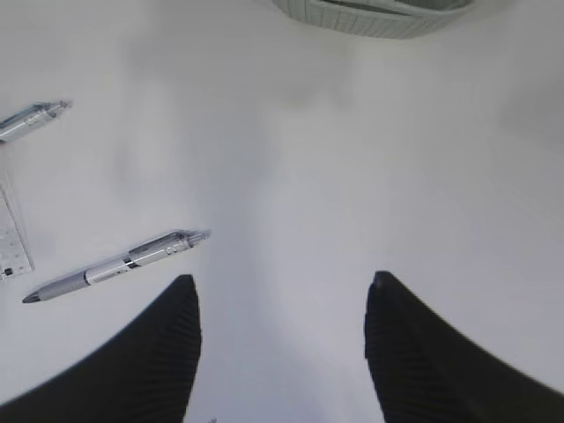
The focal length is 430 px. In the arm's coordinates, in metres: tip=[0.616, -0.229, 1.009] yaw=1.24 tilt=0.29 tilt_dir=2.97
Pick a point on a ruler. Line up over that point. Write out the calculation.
Ruler: pixel (14, 257)
Spot straight below the gripper: (287, 188)
Gap right in the image ≈ -0.216 m
Gap up in the image ≈ -0.054 m
Image right, in the arm's axes = (cos(yaw), sin(yaw)) = (cos(1.24), sin(1.24)) = (0.325, 0.946)
Image up, in the arm's axes = (-sin(yaw), cos(yaw)) = (-0.946, 0.325)
Move = gap right · image right + gap up · image up = -0.216 · (0.325, 0.946) + (-0.054) · (-0.946, 0.325) = (-0.019, -0.222) m
Target = tip + move = (0.616, -0.229) + (-0.019, -0.222) = (0.597, -0.451) m
Distance to move = √((-0.019)² + (-0.222)²) = 0.223 m
Already lined up (within 0.02 m)? 0.223 ≥ 0.02, so no
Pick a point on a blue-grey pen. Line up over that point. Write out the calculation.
Blue-grey pen: pixel (179, 241)
Spot straight below the gripper: (287, 188)
Gap right in the image ≈ -0.084 m
Gap up in the image ≈ -0.039 m
Image right, in the arm's axes = (cos(yaw), sin(yaw)) = (cos(1.24), sin(1.24)) = (0.325, 0.946)
Image up, in the arm's axes = (-sin(yaw), cos(yaw)) = (-0.946, 0.325)
Move = gap right · image right + gap up · image up = -0.084 · (0.325, 0.946) + (-0.039) · (-0.946, 0.325) = (0.010, -0.092) m
Target = tip + move = (0.616, -0.229) + (0.010, -0.092) = (0.626, -0.321) m
Distance to move = √(0.010² + (-0.092)²) = 0.093 m
Already lined up (within 0.02 m)? 0.093 ≥ 0.02, so no
